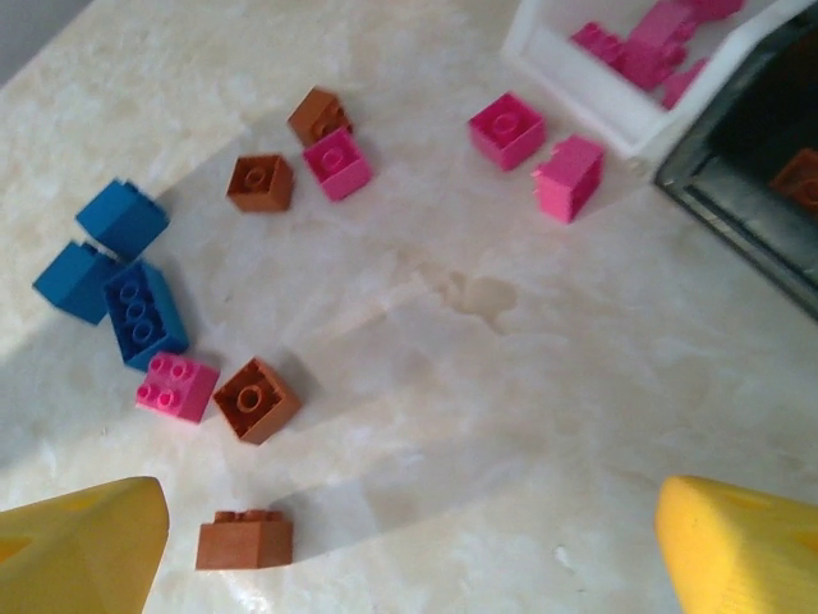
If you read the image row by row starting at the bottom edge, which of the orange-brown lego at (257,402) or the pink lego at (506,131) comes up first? The orange-brown lego
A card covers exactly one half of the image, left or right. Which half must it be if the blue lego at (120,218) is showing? Right
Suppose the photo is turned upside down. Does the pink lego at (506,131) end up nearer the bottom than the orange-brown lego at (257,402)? Yes
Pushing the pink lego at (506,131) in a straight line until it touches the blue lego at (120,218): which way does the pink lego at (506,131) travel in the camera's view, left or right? Left
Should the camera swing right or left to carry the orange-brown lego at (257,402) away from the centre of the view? Right
